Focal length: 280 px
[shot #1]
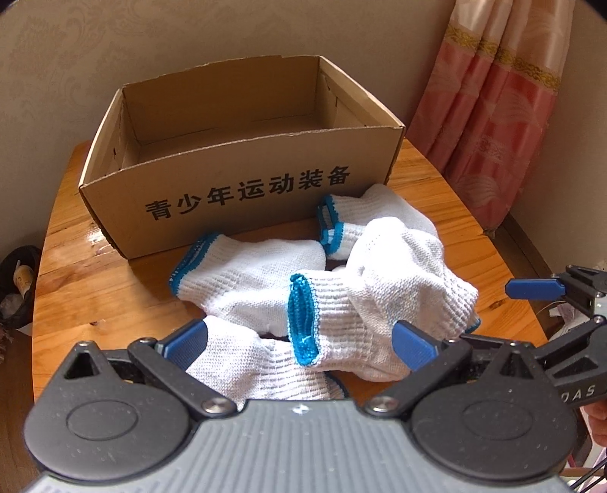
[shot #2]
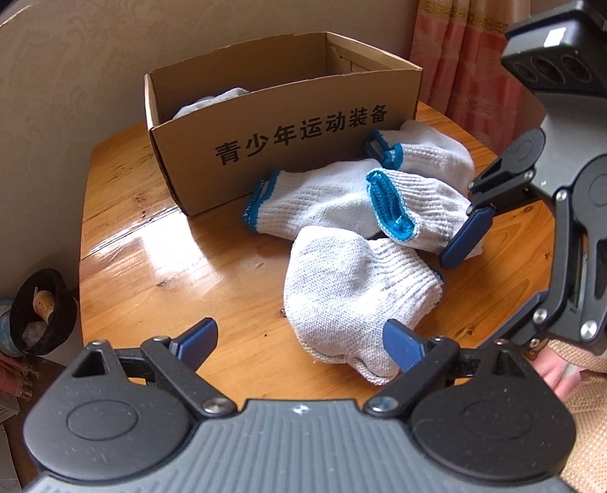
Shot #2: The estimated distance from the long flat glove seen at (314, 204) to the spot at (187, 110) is 22.5 cm.
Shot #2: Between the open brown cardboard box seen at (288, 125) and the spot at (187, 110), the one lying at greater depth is the spot at (187, 110).
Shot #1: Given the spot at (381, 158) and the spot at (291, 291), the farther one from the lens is the spot at (381, 158).
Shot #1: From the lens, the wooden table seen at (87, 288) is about 23.8 cm away.
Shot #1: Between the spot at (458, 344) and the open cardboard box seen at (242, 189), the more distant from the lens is the open cardboard box seen at (242, 189).
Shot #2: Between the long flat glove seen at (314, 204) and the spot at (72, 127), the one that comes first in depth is the long flat glove seen at (314, 204).
